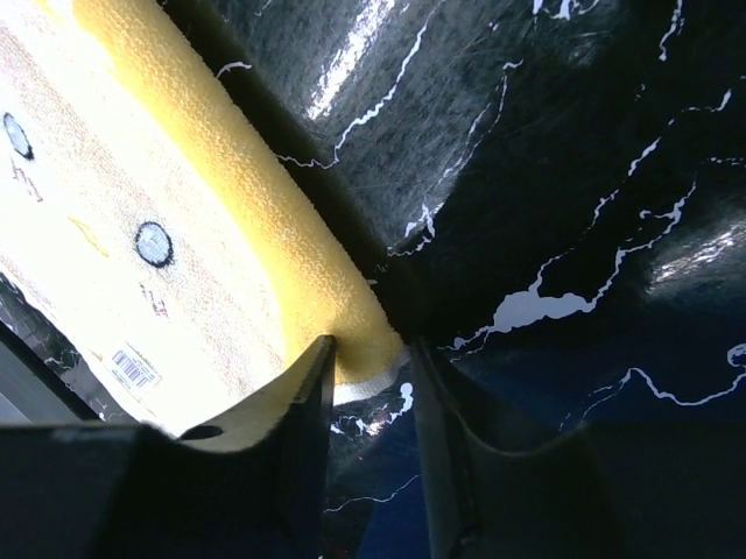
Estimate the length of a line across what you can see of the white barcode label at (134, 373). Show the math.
Physical span ≈ 2.6 cm
Edges: (115, 354), (148, 387)
Span in pixels = √((148 - 115)² + (387 - 354)²) = 47 px
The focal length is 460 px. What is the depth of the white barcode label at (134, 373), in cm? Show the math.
Depth = focal length × physical span / span in pixels = 460 × 2.6 / 47 = 25.4 cm
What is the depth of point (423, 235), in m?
0.131
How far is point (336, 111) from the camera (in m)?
0.124
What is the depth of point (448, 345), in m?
0.147
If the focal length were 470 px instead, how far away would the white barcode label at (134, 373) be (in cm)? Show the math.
Depth = focal length × physical span / span in pixels = 470 × 2.6 / 47 = 26.0 cm
